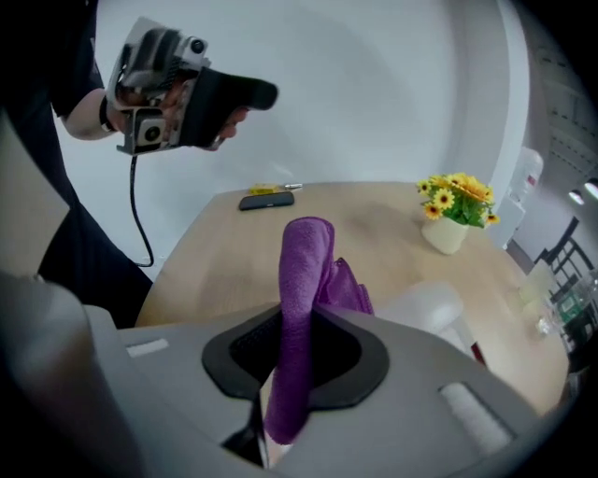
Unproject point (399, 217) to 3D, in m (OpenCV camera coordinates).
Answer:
(0.282, -0.053, 0.352)

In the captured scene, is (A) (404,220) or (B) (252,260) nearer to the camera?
(B) (252,260)

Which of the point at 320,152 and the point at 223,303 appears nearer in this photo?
the point at 223,303

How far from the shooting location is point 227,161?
0.456 m

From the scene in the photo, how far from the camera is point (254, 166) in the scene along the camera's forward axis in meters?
0.487

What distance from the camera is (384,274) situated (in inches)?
8.69

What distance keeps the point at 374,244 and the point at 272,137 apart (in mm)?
467

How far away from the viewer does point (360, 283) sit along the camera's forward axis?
0.692 ft

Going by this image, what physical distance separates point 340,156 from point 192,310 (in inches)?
24.92

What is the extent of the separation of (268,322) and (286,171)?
53.4 centimetres

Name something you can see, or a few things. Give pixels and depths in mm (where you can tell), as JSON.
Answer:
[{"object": "white telephone", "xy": [425, 309]}, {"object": "cloth", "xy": [304, 281], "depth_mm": 99}]

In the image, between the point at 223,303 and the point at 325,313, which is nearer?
the point at 325,313

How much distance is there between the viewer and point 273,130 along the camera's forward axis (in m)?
0.416

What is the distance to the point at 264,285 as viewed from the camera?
0.706 feet

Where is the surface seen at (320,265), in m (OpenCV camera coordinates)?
(0.016, 0.024, 0.111)

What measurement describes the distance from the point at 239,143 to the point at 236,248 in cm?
39.1

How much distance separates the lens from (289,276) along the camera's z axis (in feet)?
0.330

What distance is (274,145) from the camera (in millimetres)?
451
